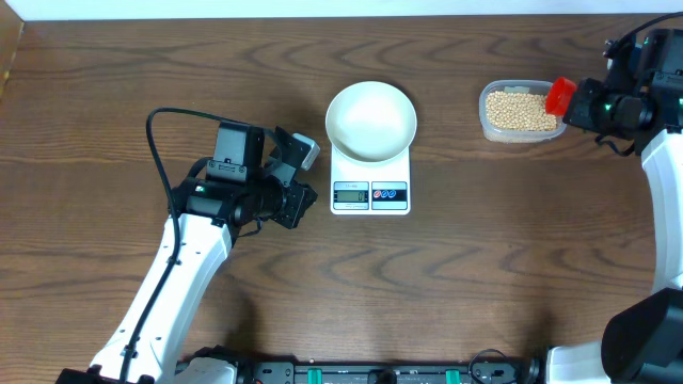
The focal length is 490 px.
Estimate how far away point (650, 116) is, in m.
0.52
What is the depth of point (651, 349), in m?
0.42
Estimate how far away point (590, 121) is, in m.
0.68
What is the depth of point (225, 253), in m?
0.54
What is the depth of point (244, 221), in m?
0.57
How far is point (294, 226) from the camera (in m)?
0.69
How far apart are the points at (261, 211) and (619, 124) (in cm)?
47.4
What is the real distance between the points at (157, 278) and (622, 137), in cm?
63.6
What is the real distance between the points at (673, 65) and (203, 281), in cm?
56.9
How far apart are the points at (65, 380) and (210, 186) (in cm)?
23.3
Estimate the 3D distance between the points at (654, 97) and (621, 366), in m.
0.28
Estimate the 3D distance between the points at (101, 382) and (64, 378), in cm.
3.0
